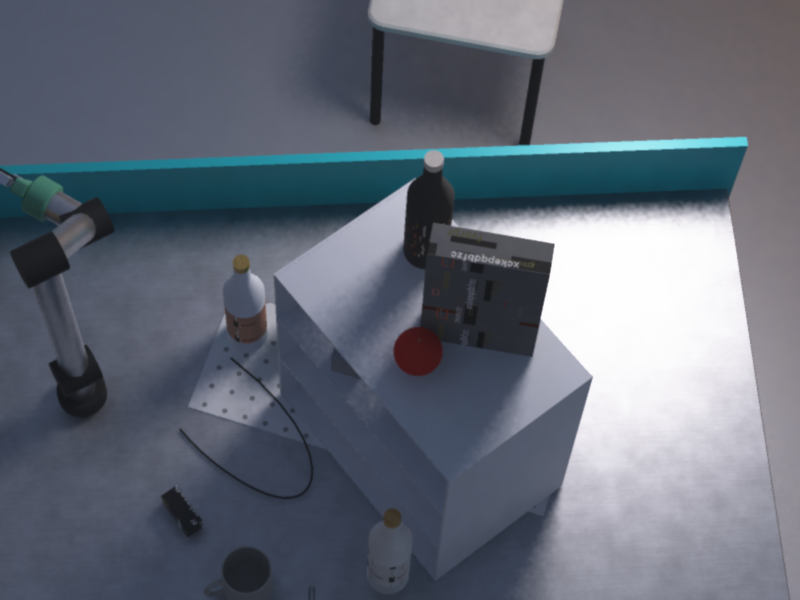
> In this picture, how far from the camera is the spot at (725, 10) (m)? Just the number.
5.25
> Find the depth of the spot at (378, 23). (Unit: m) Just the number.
4.65
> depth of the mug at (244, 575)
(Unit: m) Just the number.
3.62
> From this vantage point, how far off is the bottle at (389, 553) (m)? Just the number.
3.44
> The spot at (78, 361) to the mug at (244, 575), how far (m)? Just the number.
0.49
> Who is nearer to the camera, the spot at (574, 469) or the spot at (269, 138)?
spot at (574, 469)
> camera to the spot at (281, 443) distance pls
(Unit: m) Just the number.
3.74
